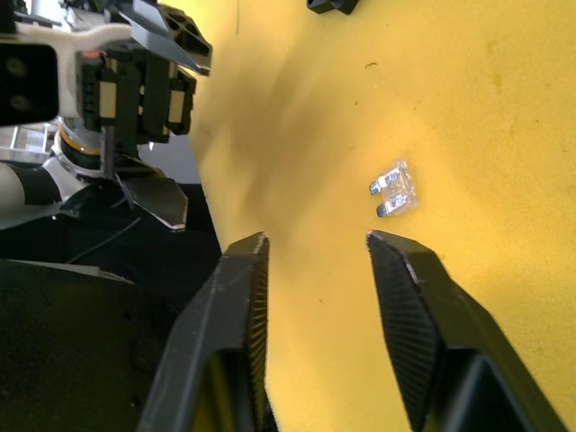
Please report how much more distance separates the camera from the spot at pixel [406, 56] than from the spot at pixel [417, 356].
7.1 centimetres.
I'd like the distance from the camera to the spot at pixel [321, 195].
17.3 centimetres.
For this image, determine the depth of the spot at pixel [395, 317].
7.9 centimetres.
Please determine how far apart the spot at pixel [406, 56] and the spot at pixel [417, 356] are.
11.5 centimetres.
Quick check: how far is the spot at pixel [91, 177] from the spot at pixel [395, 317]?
36.3 centimetres.
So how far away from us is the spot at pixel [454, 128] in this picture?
12.0 centimetres.
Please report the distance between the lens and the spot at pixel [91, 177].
35.8 centimetres.
